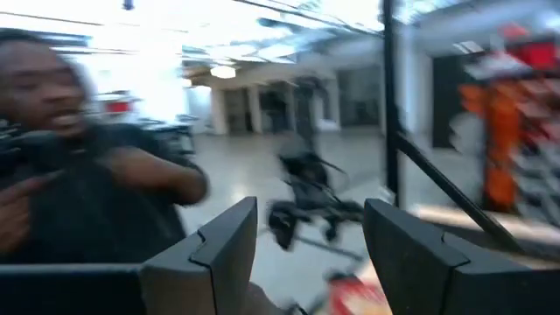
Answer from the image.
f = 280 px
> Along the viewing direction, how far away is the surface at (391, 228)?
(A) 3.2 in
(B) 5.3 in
A
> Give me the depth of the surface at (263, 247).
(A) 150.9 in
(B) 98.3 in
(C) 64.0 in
B
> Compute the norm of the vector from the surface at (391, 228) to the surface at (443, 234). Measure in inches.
0.5 in.
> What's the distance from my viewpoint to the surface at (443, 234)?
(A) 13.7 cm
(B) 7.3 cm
B
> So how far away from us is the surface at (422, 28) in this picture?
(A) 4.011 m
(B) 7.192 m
A
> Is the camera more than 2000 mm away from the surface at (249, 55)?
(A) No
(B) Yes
B
